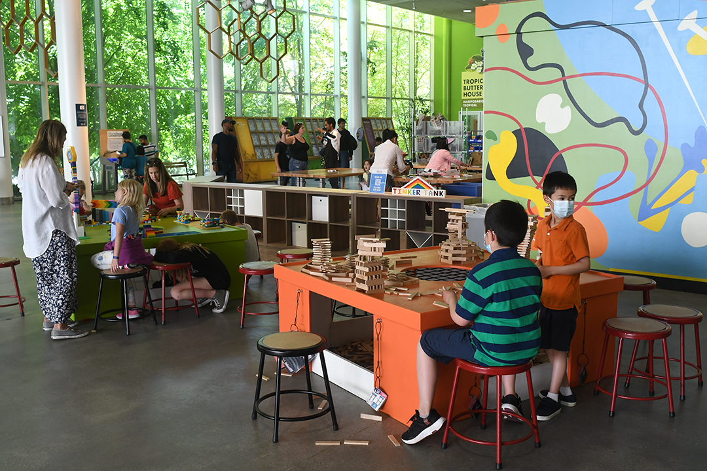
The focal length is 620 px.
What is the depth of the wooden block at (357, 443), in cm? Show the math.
Endpoints: (343, 442), (368, 443)
Real size ≈ 12.6 cm
Size in pixels = √((368 - 343)² + (443 - 442)²) = 25 px
Distance from the camera = focal length · real size / size in pixels = 620 · 12.6 / 25 = 312.5 cm
